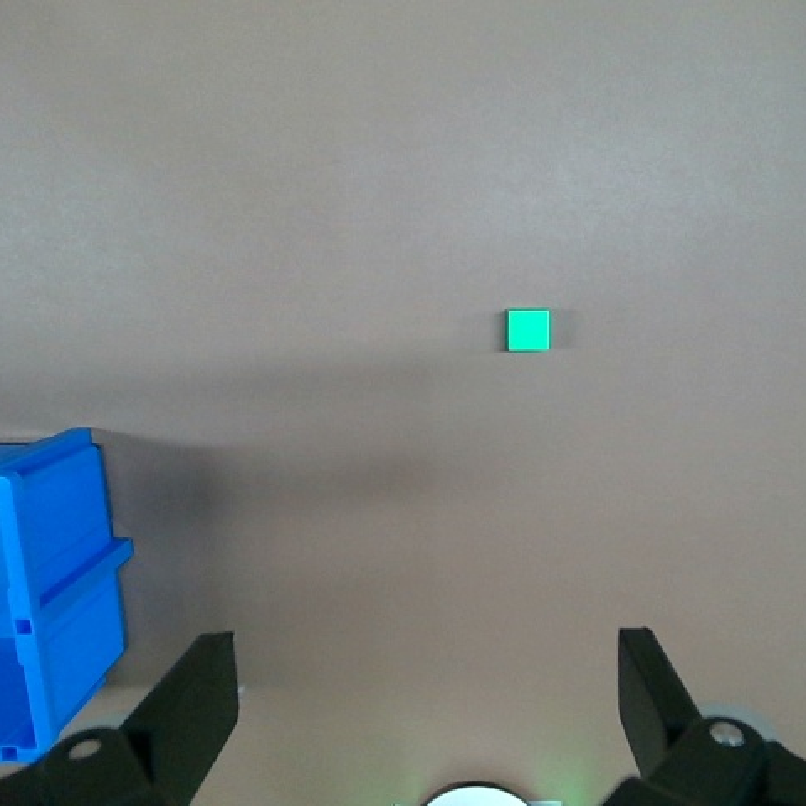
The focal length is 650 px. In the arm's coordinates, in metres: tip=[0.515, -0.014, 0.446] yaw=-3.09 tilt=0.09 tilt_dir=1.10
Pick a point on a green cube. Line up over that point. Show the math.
Green cube: pixel (528, 323)
Going straight down, the gripper lands at: (476, 375)
Error right in the image: about 0.046 m
Error up in the image: about 0.050 m
Image right, in the arm's axes = (cos(yaw), sin(yaw)) = (cos(-3.09), sin(-3.09)) = (-0.999, -0.052)
Image up, in the arm's axes = (-sin(yaw), cos(yaw)) = (0.052, -0.999)
Move = error right * image right + error up * image up = 0.046 * (-0.999, -0.052) + 0.050 * (0.052, -0.999) = (-0.043, -0.052) m
New position = tip + move = (0.515, -0.014) + (-0.043, -0.052) = (0.472, -0.066) m
Length of the move = sqrt((-0.043)^2 + (-0.052)^2) = 0.067 m
Already lined up (within 0.02 m)? 0.067 >= 0.02, so no
